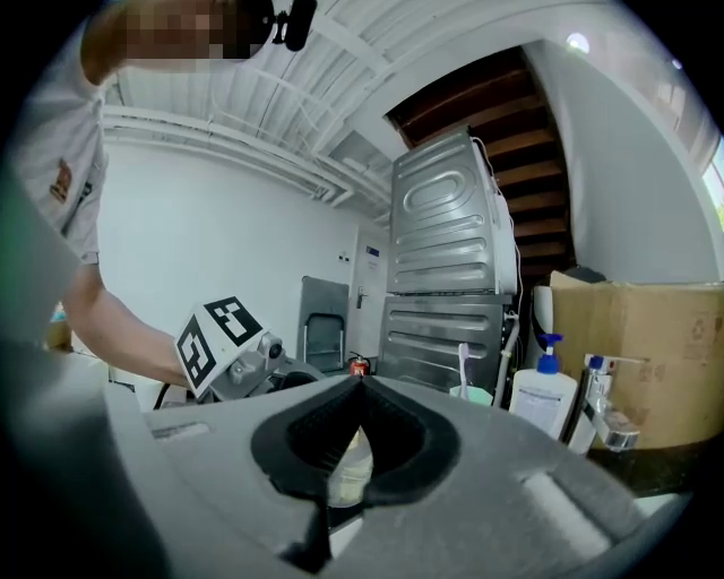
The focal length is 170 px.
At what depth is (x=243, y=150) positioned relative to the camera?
4.374 ft

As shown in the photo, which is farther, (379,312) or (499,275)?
(379,312)

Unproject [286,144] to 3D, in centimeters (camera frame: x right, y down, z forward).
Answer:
(-94.9, -177.8, 163.5)

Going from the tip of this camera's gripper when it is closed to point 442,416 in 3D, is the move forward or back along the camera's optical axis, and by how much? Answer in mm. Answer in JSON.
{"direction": "back", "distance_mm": 52}

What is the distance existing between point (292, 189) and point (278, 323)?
174.4cm

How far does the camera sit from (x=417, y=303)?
2.258 feet

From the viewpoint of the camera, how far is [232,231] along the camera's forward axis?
1.520 metres

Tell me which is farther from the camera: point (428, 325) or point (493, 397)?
point (428, 325)

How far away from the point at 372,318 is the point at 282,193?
2.313 metres

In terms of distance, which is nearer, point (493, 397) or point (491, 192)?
point (493, 397)

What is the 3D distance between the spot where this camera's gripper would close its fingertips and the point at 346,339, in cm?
244.9

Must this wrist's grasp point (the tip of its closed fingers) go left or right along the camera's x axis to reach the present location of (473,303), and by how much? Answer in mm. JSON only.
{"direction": "right", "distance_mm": 385}

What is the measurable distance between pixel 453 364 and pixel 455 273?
336mm

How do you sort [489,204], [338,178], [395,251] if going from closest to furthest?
[489,204] < [395,251] < [338,178]

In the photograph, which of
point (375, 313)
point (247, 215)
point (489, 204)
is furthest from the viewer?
point (375, 313)

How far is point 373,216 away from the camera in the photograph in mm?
3026

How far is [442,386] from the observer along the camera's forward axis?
0.554 m

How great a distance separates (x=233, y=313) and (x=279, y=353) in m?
0.067

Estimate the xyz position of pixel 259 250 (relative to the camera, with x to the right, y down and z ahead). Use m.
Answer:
(-1.160, -0.416, 1.712)

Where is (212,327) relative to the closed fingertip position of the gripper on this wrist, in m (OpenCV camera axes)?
(-0.126, -0.018, 0.012)

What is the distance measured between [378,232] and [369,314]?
1548mm

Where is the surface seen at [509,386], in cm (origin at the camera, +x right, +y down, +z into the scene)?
(49.9, 33.7, 42.8)

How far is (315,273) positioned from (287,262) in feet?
1.247

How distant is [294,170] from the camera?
171.5 cm

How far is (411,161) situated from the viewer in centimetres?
81.4

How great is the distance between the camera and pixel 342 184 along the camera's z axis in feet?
6.560

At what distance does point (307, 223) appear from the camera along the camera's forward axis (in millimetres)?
2141
